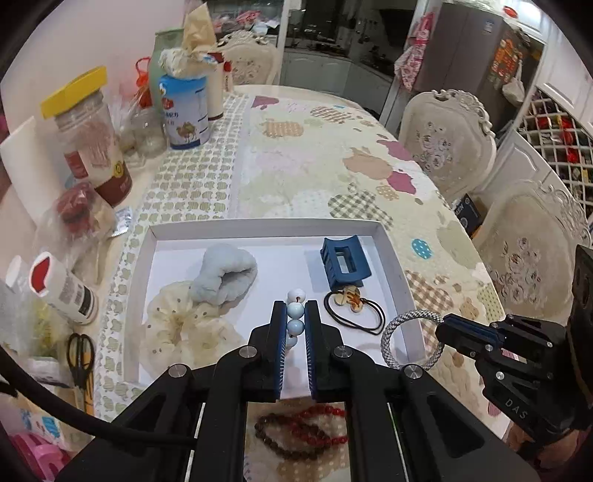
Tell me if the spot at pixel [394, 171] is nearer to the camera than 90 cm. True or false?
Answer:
True.
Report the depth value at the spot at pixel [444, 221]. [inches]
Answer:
~16 in.
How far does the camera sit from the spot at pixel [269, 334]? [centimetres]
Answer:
~9 cm.
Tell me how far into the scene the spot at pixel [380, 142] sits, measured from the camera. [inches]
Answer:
~22 in.
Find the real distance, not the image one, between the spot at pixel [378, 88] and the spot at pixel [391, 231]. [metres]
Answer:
~2.49 m.
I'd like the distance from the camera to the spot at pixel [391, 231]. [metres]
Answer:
~0.36 m.
